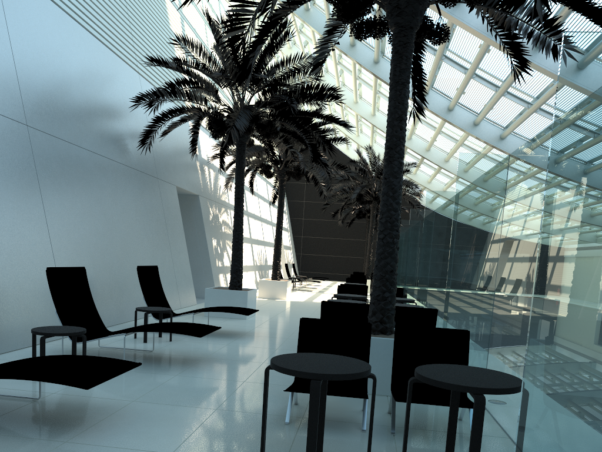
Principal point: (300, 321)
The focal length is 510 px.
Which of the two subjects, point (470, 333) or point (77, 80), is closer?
point (470, 333)

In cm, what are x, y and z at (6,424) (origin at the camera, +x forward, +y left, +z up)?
(411, 236, -82)

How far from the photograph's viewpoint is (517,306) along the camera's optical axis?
461 centimetres

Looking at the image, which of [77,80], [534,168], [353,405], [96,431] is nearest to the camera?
[96,431]

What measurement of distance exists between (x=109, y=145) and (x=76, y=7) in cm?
258

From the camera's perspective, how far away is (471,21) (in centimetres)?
1072

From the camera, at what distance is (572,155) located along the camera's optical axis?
8.48 feet

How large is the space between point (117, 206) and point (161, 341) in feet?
12.1

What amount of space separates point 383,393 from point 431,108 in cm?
1388

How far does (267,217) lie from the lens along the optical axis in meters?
27.3

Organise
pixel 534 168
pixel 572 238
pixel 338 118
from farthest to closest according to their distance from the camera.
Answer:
pixel 338 118, pixel 534 168, pixel 572 238

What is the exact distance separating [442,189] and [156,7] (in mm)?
18513

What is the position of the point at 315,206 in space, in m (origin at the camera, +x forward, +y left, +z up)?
(36.03, -1.05, 8.05)

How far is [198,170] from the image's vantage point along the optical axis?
16240 mm

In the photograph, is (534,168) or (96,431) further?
(534,168)

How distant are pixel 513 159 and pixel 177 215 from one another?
1033 cm

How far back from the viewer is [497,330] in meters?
5.21

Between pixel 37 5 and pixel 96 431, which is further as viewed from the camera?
pixel 37 5

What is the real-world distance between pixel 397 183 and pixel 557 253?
351 cm

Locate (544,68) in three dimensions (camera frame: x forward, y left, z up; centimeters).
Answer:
(1066, -506, 525)

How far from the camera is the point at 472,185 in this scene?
5.34 metres

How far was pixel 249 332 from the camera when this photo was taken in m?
9.80

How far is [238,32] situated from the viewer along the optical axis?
4.93m
